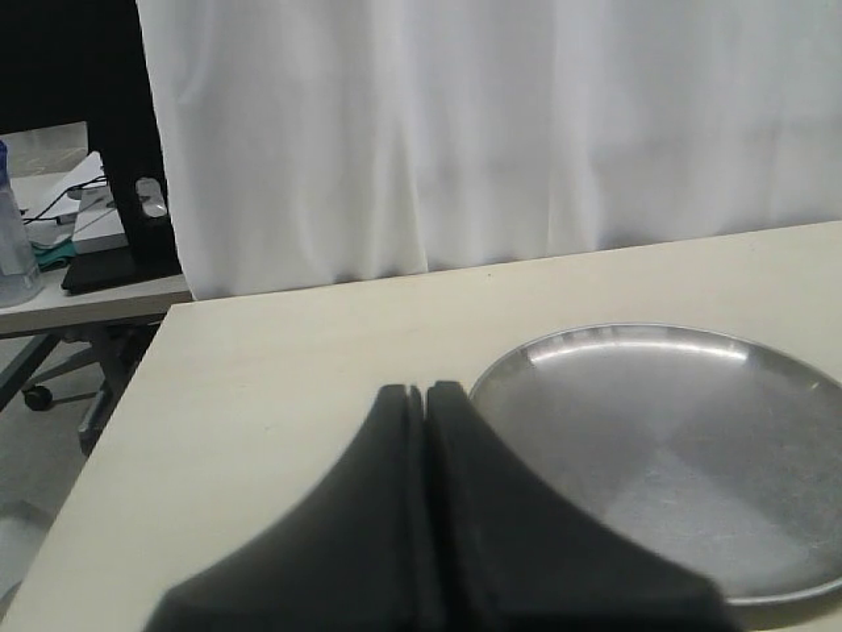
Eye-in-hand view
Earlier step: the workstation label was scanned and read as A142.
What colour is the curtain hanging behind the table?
The curtain is white.

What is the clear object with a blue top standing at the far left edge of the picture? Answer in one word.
Bottle

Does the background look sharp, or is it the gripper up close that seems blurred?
The close-up gripper is blurred

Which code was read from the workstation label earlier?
A142

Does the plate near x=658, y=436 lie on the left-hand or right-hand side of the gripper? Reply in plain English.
Right for the plate near x=658, y=436.

